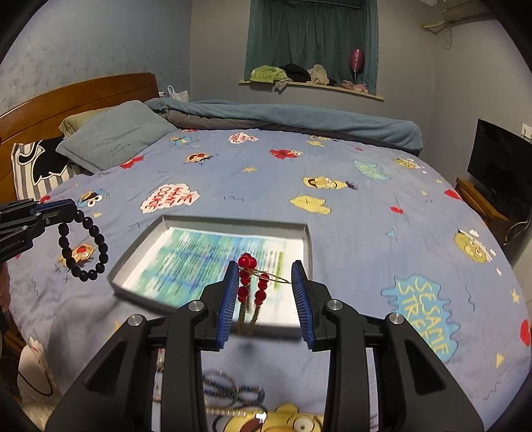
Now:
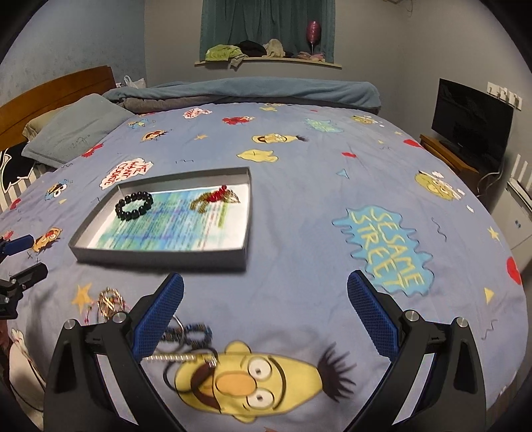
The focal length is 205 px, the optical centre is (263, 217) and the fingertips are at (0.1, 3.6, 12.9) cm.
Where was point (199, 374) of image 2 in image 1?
[248, 427]
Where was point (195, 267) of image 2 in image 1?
[251, 331]
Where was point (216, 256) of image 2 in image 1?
[274, 328]
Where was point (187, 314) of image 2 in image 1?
[241, 376]
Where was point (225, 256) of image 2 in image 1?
[283, 329]
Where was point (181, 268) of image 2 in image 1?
[236, 330]
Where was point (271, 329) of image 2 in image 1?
[320, 394]
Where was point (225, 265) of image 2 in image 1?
[282, 334]
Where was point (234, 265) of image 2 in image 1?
[290, 334]
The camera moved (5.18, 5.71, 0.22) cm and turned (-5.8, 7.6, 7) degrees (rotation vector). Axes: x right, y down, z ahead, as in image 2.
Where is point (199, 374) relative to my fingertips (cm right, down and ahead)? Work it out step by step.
Same point in image 1: (248, 427)
Lens distortion: too large to triangulate
Estimated depth ~ 14.3 cm
Right of the camera ~ -5.9 cm
Down from the camera ~ 14.7 cm
From the fingertips = (right, down, depth) - fingertips = (-5.9, 14.7, 14.3) - (0.1, 3.6, 12.9) = (-6.0, 11.1, 1.4) cm
Would the fingertips close on that exact spot? no
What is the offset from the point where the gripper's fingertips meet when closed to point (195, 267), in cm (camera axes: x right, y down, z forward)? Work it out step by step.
Same point in image 1: (251, 331)
Lens distortion: too large to triangulate
Estimated depth ~ 22.2 cm
Right of the camera ~ -7.7 cm
Down from the camera ~ 5.6 cm
From the fingertips = (right, down, depth) - fingertips = (-7.7, 5.6, 22.2) - (0.1, 3.6, 12.9) = (-7.8, 2.0, 9.3) cm
Would the fingertips close on that exact spot? no
